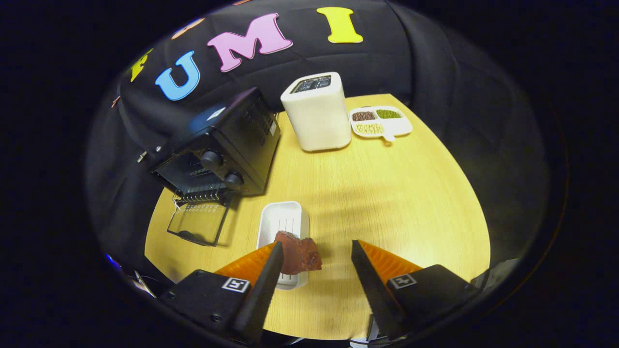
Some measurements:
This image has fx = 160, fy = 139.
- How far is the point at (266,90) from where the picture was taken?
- 0.600 m
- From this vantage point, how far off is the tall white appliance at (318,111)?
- 0.271 m
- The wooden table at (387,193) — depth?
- 0.246 m
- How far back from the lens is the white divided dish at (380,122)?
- 0.331 m
